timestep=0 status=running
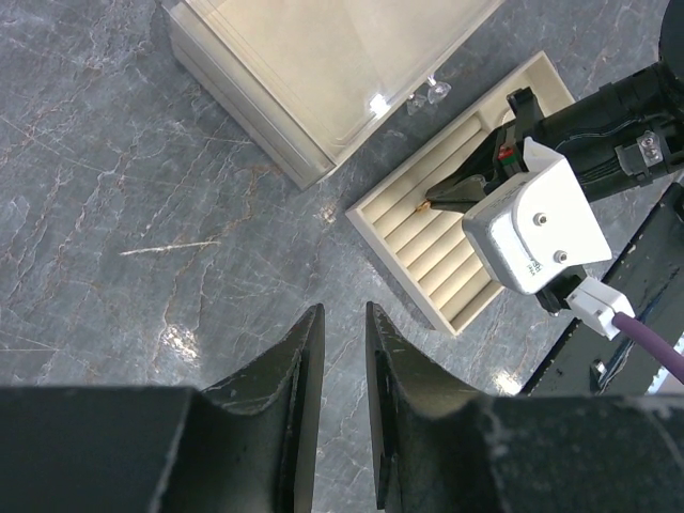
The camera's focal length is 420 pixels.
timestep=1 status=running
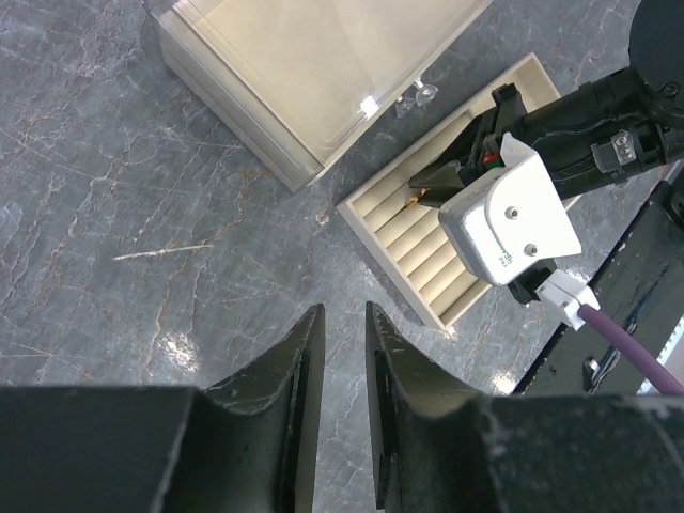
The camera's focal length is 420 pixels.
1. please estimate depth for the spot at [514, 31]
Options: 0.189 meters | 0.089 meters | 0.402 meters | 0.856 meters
0.402 meters
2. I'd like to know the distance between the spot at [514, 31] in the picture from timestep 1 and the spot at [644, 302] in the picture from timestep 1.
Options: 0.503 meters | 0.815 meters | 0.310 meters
0.310 meters
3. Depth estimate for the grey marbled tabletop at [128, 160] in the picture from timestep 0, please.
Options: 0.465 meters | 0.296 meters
0.296 meters
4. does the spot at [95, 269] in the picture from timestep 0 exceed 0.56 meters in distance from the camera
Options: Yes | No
No
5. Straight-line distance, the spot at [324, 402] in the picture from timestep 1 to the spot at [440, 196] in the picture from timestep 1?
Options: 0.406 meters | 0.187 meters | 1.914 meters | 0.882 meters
0.187 meters
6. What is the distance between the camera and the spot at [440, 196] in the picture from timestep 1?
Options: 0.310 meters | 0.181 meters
0.310 meters
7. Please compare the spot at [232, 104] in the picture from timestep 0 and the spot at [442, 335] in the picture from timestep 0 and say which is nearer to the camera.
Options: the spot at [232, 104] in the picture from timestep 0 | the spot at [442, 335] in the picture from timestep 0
the spot at [232, 104] in the picture from timestep 0
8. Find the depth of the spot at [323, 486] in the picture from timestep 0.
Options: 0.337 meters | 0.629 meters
0.337 meters
